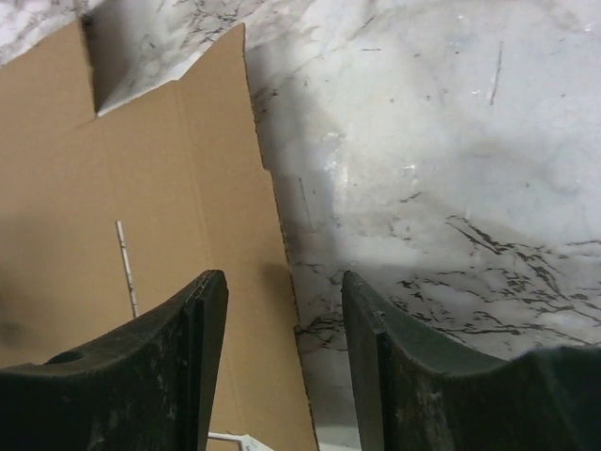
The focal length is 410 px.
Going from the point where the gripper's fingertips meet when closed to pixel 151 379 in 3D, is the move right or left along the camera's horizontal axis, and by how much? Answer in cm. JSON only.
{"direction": "left", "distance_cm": 2.1}

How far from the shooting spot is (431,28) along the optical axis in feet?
0.466

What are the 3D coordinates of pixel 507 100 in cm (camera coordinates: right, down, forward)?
(6.8, -4.1, 13.3)

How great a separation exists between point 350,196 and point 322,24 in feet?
0.227

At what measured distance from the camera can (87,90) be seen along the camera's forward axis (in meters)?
0.235

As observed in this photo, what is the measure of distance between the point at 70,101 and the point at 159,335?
0.707ft

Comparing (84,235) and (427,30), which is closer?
(427,30)

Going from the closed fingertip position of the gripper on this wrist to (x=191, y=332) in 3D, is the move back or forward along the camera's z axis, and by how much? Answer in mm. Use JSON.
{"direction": "back", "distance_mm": 50}

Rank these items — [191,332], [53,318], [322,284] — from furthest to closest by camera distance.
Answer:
[53,318] → [322,284] → [191,332]

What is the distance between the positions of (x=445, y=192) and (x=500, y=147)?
0.023 m

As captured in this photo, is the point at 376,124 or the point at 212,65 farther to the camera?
the point at 212,65

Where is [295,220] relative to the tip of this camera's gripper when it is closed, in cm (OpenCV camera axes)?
(0.4, -2.2, 2.7)

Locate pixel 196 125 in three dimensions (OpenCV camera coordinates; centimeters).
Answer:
(-5.0, -4.8, 19.7)

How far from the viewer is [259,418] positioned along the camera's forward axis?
19.4cm

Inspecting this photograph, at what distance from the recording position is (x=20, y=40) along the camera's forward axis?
264mm

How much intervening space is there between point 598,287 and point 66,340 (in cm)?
29.6

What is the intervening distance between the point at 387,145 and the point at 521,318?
3.00 inches

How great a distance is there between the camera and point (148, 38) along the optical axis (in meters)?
0.208

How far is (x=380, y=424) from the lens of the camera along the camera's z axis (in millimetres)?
79

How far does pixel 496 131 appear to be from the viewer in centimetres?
13.5

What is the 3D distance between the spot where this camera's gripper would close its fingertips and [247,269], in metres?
0.043

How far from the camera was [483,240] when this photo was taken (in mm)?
140

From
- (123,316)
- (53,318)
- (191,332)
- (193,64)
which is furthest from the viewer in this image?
(53,318)

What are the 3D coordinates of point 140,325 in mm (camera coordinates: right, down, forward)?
(-37, 23, 93)

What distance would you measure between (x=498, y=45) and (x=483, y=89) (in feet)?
0.047

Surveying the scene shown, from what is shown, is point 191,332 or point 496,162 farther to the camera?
point 496,162

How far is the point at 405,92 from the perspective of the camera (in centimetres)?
14.9
